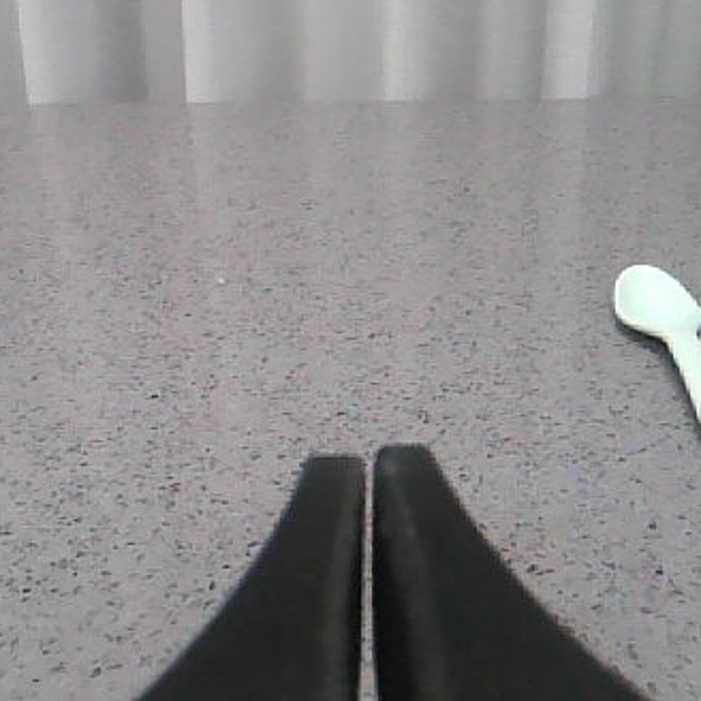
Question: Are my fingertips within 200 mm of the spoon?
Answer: no

